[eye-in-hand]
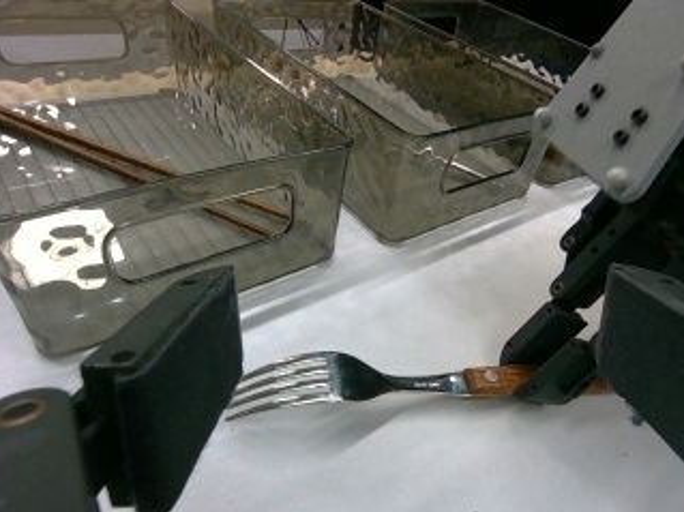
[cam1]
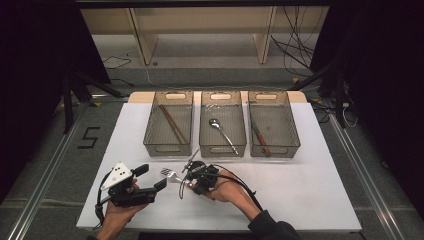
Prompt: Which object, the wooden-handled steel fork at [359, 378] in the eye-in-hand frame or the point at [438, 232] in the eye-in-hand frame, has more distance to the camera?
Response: The point at [438, 232] in the eye-in-hand frame is deeper.

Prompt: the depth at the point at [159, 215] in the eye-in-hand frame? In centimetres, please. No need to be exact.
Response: It's about 19 centimeters away.

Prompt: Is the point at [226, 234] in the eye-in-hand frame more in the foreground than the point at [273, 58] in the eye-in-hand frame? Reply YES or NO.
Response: YES

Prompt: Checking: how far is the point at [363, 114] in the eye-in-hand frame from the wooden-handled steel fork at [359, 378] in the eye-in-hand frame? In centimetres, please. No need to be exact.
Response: approx 15 centimeters

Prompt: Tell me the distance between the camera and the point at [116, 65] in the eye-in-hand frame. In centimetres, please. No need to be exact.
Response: 39 centimeters or so.

